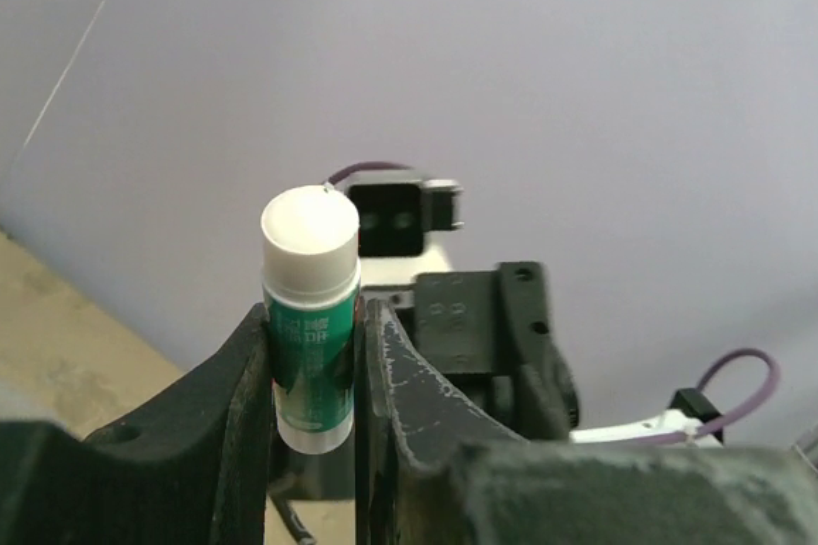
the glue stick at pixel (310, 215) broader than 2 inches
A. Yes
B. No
B.
